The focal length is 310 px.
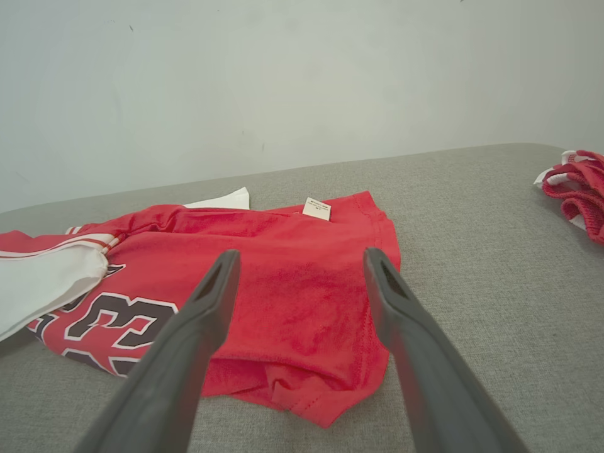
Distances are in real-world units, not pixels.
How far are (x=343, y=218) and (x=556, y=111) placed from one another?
571 millimetres

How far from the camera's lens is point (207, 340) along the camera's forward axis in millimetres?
80

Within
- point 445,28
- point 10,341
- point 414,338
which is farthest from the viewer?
point 445,28

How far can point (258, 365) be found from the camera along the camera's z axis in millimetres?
176

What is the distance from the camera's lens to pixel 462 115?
0.60 m

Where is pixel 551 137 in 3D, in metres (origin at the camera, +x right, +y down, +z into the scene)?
(0.498, -0.179, 0.596)

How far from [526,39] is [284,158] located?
485mm

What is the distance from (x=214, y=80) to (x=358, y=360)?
23.49 inches

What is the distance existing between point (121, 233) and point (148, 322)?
0.383 ft

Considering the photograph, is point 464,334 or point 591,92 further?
point 591,92

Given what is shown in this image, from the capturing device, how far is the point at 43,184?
75.3cm

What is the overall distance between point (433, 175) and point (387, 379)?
0.28 m

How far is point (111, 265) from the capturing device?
27.3cm

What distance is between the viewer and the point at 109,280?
246 mm

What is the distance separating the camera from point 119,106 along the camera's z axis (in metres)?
0.65

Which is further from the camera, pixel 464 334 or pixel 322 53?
pixel 322 53

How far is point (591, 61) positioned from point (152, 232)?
759 millimetres

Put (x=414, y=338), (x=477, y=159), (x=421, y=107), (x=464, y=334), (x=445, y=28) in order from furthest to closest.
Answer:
1. (x=421, y=107)
2. (x=445, y=28)
3. (x=477, y=159)
4. (x=464, y=334)
5. (x=414, y=338)

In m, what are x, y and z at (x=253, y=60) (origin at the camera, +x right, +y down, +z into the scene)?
(-0.089, -0.305, 0.588)

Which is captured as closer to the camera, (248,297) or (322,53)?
(248,297)

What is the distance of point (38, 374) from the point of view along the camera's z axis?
0.22m

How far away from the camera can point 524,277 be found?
217 mm

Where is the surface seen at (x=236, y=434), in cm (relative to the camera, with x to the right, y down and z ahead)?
(-3.8, 11.9, 16.7)
